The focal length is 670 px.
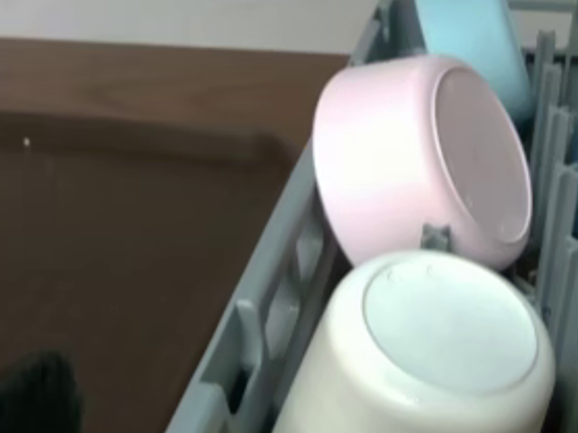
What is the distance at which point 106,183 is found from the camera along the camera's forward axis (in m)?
0.462

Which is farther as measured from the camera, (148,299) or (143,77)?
(143,77)

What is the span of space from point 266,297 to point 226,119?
324mm

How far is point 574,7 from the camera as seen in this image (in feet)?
1.386

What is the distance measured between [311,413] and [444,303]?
41mm

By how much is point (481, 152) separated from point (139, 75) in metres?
0.396

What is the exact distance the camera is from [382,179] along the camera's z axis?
262 millimetres

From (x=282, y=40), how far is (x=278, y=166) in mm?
209

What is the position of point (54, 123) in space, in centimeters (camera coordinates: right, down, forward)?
(-16.8, -7.0, 52.2)

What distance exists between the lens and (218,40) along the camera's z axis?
64.2cm

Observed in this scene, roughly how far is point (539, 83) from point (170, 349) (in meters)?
0.261

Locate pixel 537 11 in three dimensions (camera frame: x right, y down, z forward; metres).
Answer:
(0.170, -0.140, 0.431)

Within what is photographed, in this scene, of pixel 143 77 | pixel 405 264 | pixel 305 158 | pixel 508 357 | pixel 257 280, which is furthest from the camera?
pixel 143 77

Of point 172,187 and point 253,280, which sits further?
point 172,187

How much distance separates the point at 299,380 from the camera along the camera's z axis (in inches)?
6.97

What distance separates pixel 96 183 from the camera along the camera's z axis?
0.463 m

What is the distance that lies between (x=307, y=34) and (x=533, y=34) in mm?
231

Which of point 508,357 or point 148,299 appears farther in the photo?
point 148,299

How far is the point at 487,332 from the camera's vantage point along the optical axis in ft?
0.522

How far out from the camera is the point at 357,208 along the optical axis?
10.45 inches

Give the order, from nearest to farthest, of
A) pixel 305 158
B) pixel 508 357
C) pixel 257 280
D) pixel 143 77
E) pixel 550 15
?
pixel 508 357, pixel 257 280, pixel 305 158, pixel 550 15, pixel 143 77

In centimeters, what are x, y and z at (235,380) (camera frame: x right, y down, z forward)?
(-1.5, 4.8, 21.0)

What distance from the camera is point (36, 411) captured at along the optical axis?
93mm
